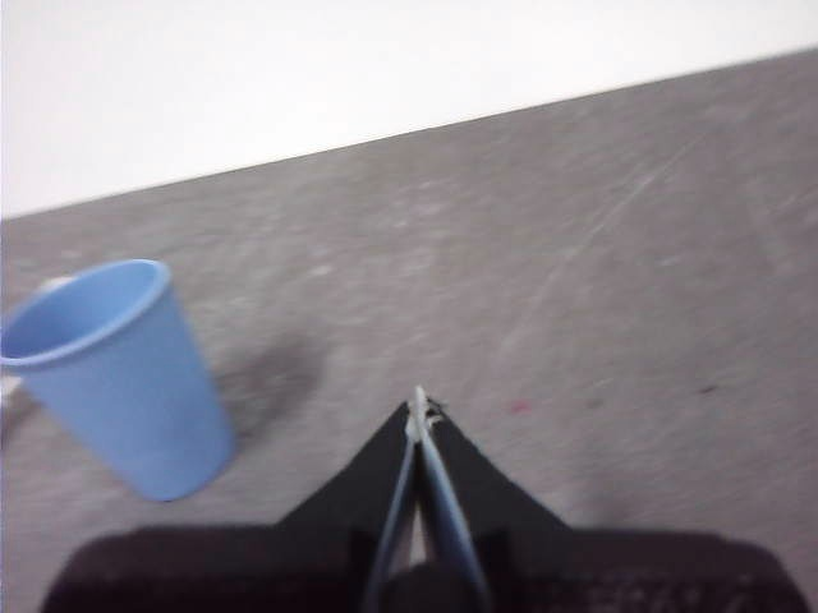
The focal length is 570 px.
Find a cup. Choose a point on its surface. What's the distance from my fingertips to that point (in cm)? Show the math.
Where the fingertips would meet: at (418, 415), depth ≈ 13.4 cm
Cup: at (122, 376), depth ≈ 24.9 cm
Forward = object depth - fingertip depth = 24.9 - 13.4 = 11.5 cm
Right of the fingertips ≈ -12.8 cm
Down from the fingertips ≈ 0.5 cm
Distance = √(forward² + right² + down²) = √(11.5² + (-12.8)² + 0.5²) = 17.2 cm
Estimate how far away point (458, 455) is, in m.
0.10
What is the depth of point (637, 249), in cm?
37.8
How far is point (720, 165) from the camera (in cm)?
44.5
